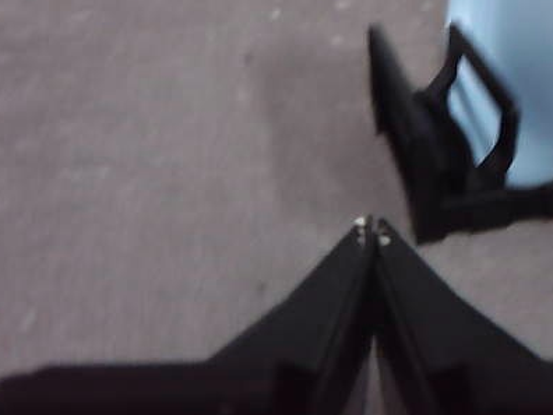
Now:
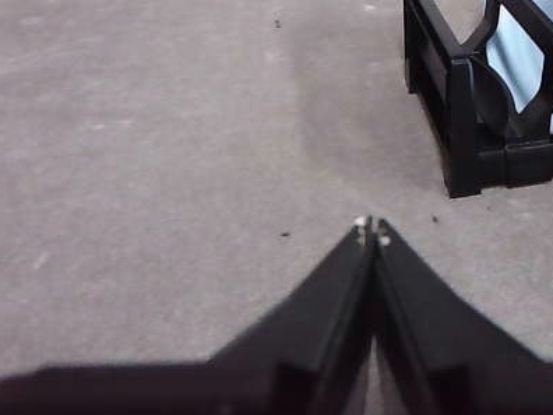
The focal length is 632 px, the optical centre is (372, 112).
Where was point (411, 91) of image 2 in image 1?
[378, 133]
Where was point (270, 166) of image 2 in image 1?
[245, 216]
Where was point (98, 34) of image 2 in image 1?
[70, 71]
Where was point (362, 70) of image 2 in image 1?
[331, 110]
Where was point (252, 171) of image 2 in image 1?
[228, 221]
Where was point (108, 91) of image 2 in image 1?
[83, 136]
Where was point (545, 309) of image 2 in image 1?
hidden
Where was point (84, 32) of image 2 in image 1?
[56, 70]
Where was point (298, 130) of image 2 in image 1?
[271, 176]
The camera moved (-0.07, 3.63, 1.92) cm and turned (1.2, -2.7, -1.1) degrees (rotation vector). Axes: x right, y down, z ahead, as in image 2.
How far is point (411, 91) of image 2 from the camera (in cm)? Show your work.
Match in image 1: (378, 133)
Lens distortion: small
Without the rotation = (378, 133) rotated by (-1.2, 2.7, 1.1) degrees = (407, 147)
Parallax in y = 147 - 91 = 56 px
Pixels from centre = 147 - 112 = 35 px
Depth = (focal length * move down - pixels from centre * move ahead) / parallax = (632 * 3.63 - 35 * 1.92) / 56 = (2294.16 - 67.2) / 56 = 2226.96 / 56 = 39.8 cm
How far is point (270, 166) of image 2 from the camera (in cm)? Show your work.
Match in image 1: (245, 216)
Lens distortion: small
Without the rotation = (245, 216) rotated by (-1.2, 2.7, 1.1) degrees = (273, 227)
Parallax in y = 227 - 166 = 61 px
Pixels from centre = 227 - 112 = 115 px
Depth = (focal length * move down - pixels from centre * move ahead) / parallax = (632 * 3.63 - 115 * 1.92) / 61 = (2294.16 - 220.8) / 61 = 2073.36 / 61 = 34.0 cm
